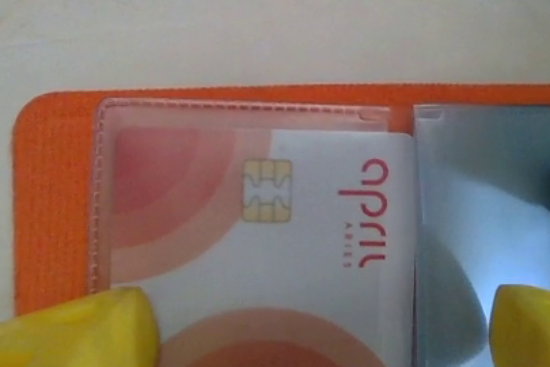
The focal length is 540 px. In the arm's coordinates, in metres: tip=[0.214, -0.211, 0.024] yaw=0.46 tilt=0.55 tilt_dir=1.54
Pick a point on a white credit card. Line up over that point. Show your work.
White credit card: pixel (268, 258)
Where the gripper would land: (306, 300)
Gap right in the image ≈ -0.008 m
Gap up in the image ≈ 0.009 m
Image right, in the arm's axes = (cos(yaw), sin(yaw)) = (cos(0.46), sin(0.46)) = (0.896, 0.444)
Image up, in the arm's axes = (-sin(yaw), cos(yaw)) = (-0.444, 0.896)
Move = gap right × image right + gap up × image up = -0.008 × (0.896, 0.444) + 0.009 × (-0.444, 0.896) = (-0.011, 0.005) m
Goal = tip + move = (0.214, -0.211) + (-0.011, 0.005) = (0.203, -0.206) m
Distance to move = √((-0.011)² + 0.005²) = 0.012 m
Lined up already (within 0.02 m)? 0.012 < 0.02, so yes
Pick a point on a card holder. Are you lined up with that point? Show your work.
Card holder: pixel (55, 197)
Where the gripper would land: (306, 300)
Gap right in the image ≈ -0.045 m
Gap up in the image ≈ 0.021 m
Image right, in the arm's axes = (cos(yaw), sin(yaw)) = (cos(0.46), sin(0.46)) = (0.896, 0.444)
Image up, in the arm's axes = (-sin(yaw), cos(yaw)) = (-0.444, 0.896)
Move = gap right × image right + gap up × image up = -0.045 × (0.896, 0.444) + 0.021 × (-0.444, 0.896) = (-0.050, -0.001) m
Goal = tip + move = (0.214, -0.211) + (-0.050, -0.001) = (0.164, -0.212) m
Distance to move = √((-0.050)² + (-0.001)²) = 0.050 m
Lined up (within 0.02 m)? 0.050 ≥ 0.02, so no
